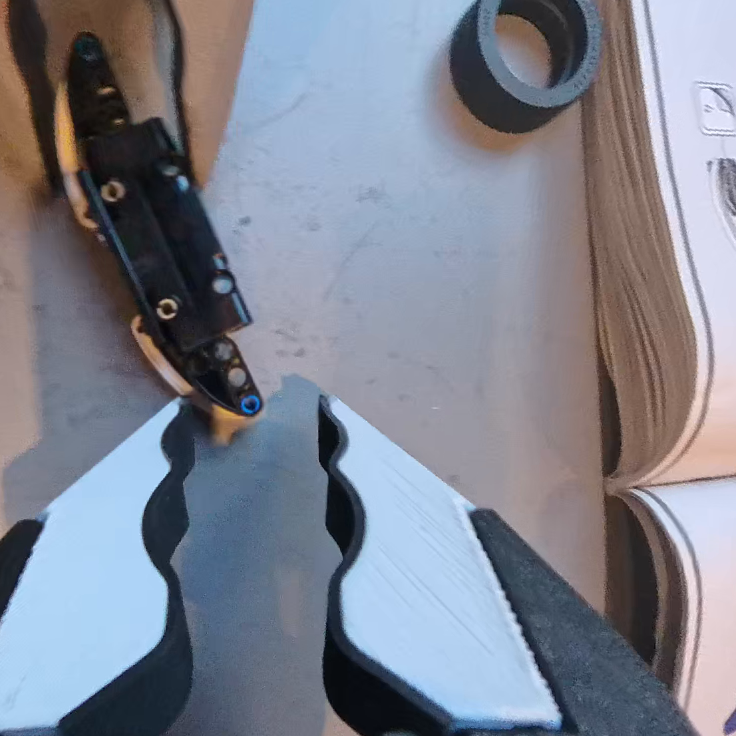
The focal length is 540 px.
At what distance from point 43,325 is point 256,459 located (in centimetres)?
7.1

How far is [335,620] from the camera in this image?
0.071 meters

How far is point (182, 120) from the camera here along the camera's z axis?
13.6 centimetres

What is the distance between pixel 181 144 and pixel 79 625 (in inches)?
4.88

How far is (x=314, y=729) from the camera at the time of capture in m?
0.154

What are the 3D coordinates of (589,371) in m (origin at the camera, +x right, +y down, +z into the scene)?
(0.073, 0.004, 0.204)

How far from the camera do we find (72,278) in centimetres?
14.2

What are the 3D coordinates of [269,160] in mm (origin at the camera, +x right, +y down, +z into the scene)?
(-31, -60, 168)

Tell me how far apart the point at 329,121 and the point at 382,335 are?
2.57 inches

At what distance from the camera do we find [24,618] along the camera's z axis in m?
0.062

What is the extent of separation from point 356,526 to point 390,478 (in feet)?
0.039

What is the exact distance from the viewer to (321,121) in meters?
0.175

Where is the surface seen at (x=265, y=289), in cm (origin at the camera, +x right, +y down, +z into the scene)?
(-3.2, -2.3, 16.3)

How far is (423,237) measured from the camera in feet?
0.607

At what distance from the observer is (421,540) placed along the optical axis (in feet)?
0.293

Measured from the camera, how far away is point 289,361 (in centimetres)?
16.4
